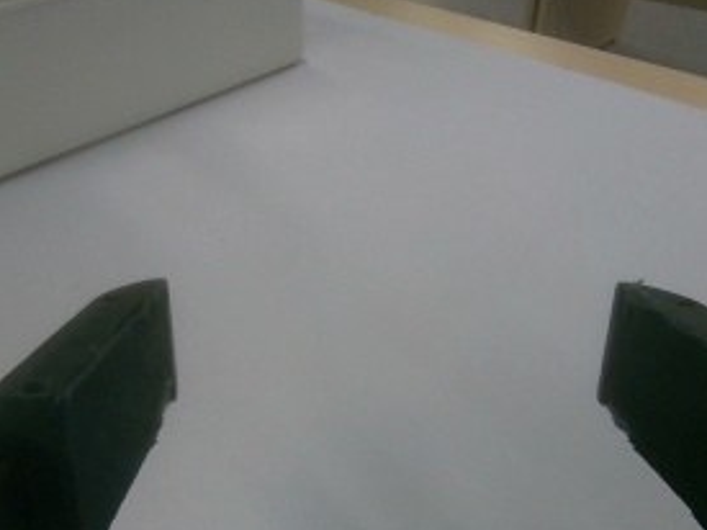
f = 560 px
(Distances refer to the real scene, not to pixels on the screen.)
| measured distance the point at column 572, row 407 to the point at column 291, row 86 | 12.0 inches. |
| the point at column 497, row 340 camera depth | 9.1 inches. |
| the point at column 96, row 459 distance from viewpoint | 2.7 inches. |
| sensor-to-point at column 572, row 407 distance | 8.1 inches. |
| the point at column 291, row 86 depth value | 16.3 inches. |
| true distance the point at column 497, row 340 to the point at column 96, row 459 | 7.3 inches. |
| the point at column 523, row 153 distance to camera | 13.1 inches. |
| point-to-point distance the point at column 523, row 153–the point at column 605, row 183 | 2.0 inches. |
